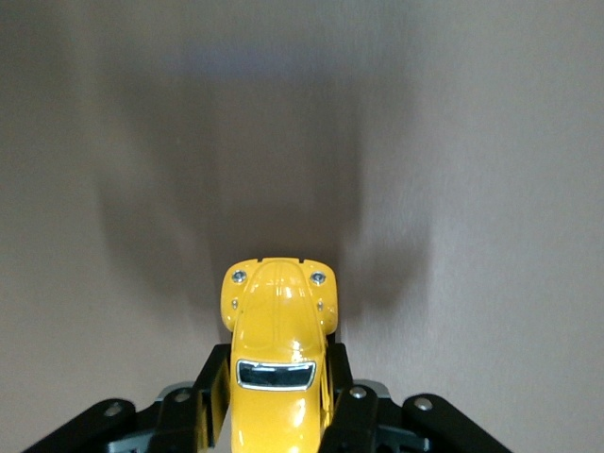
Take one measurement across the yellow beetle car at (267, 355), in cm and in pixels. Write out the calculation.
Actual span ≈ 3.3 cm
Edge pixels: (231, 355), (325, 355)
Span in the image = 325 − 231 = 94 px
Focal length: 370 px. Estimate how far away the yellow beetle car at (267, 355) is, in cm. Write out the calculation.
Depth = focal length × actual span ÷ span in the image = 370 × 3.3 ÷ 94 = 13.0 cm
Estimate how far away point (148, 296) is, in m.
0.165
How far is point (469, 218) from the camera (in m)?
0.144
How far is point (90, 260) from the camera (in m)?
0.164
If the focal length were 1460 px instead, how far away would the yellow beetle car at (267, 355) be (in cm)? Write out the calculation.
Depth = focal length × actual span ÷ span in the image = 1460 × 3.3 ÷ 94 = 51.3 cm
